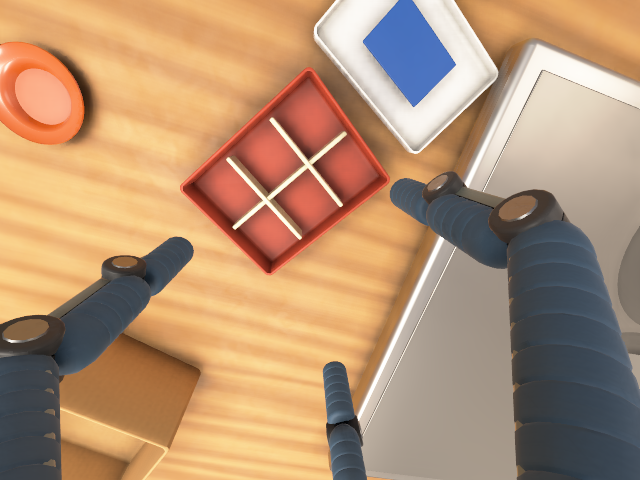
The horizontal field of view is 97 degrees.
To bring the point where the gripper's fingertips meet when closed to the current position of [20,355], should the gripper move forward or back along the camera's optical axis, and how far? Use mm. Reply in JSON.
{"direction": "back", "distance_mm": 97}

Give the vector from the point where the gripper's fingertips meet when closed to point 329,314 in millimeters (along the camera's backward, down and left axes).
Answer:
(-328, 109, -24)

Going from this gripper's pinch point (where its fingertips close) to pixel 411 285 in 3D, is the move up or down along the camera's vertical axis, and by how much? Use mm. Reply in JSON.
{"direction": "down", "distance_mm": 50}

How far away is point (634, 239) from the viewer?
0.421 metres

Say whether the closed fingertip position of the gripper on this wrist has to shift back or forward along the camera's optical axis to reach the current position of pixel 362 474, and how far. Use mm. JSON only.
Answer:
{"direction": "back", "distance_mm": 38}

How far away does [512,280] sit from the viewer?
0.061 meters

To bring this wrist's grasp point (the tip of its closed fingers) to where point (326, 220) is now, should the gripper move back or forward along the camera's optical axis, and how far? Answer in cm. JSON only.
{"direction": "forward", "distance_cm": 25.4}

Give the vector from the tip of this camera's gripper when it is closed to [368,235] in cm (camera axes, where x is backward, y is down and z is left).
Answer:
(-27.9, -2.9, -8.4)

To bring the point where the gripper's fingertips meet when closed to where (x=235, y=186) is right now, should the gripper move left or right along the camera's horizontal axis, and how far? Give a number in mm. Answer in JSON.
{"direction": "left", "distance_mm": 113}

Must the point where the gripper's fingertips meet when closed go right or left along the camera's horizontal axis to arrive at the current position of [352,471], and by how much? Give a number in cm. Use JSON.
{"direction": "right", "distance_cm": 2.2}

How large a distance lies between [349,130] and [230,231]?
212 mm

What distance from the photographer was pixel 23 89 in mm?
343

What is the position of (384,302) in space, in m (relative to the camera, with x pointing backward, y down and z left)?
(-0.491, 0.109, -0.113)

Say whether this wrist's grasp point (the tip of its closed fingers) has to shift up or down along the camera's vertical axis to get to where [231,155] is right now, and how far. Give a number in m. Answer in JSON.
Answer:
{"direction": "up", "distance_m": 0.138}

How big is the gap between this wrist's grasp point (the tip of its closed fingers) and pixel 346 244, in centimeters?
28.7

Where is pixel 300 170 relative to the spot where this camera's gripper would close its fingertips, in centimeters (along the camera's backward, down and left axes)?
(-20.5, -11.4, 1.8)

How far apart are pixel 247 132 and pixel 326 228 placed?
165mm

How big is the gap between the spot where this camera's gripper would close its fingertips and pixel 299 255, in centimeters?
28.5

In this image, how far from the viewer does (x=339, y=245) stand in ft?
1.469

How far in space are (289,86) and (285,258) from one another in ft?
0.731
